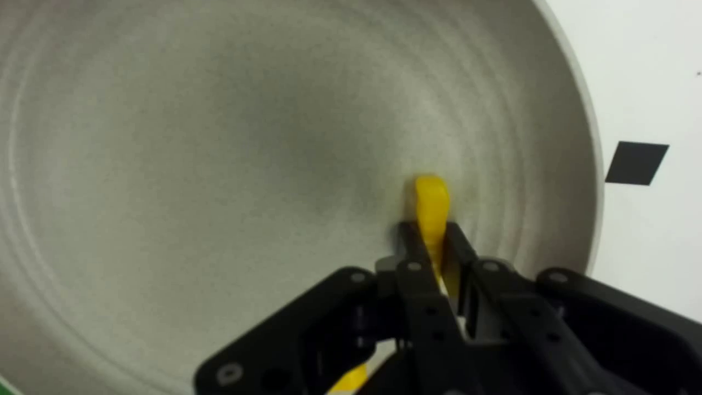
Q: What's the z-distance of pixel (288, 333) from the camera? Report lengths in cm. Reply in plain English.
A: Pixel (288, 333) is at a depth of 9.6 cm.
Q: In three-dimensional space, how far apart are pixel (288, 333) and pixel (132, 254)? Report lengths in cm. Reply in plain English.
A: The actual distance between pixel (288, 333) and pixel (132, 254) is close to 11.5 cm.
Q: In this picture, how far from the camera is pixel (79, 88)? Report lengths in cm. Reply in plain English.
A: Seen from the camera, pixel (79, 88) lies at a depth of 14.8 cm.
